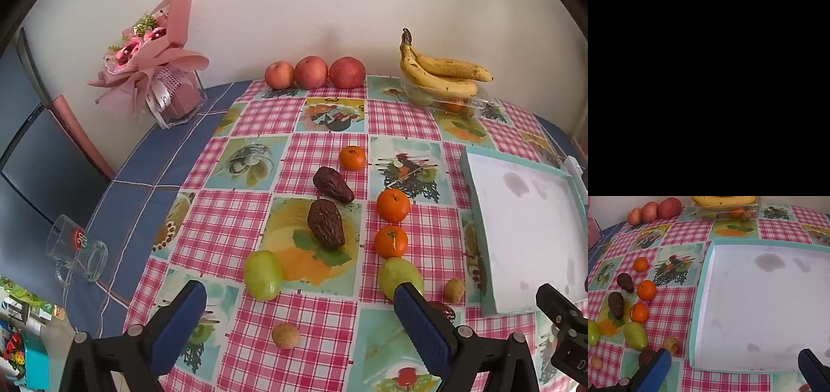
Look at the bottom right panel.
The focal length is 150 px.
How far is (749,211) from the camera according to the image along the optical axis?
333 millimetres

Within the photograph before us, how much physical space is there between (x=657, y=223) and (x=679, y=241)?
191mm

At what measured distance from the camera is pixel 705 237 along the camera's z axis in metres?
0.340

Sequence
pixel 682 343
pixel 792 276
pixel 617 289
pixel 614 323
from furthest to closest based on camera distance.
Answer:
1. pixel 617 289
2. pixel 614 323
3. pixel 792 276
4. pixel 682 343

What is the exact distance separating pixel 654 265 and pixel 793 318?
306 millimetres

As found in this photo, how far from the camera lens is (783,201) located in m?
0.410

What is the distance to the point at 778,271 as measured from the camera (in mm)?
253

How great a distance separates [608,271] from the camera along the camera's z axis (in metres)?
0.370

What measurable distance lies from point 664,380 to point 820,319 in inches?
10.32

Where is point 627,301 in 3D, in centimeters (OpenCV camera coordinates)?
(-17.6, 1.3, 28.8)

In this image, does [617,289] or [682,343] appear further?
[617,289]

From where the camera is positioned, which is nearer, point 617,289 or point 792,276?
point 792,276

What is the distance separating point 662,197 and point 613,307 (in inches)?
17.99

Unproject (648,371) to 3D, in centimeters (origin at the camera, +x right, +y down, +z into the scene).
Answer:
(-3.8, 4.4, 7.6)

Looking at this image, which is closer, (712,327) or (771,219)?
(712,327)

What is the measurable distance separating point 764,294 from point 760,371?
122 mm

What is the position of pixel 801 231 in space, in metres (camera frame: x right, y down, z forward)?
(0.234, -0.172, 0.314)

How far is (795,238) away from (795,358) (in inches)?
10.66

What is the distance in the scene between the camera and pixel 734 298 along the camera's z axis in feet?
0.786

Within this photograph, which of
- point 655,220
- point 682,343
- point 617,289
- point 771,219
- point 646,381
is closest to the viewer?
point 646,381

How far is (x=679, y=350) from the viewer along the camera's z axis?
0.700ft

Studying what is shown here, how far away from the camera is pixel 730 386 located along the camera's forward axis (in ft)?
0.562

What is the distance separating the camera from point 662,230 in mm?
412
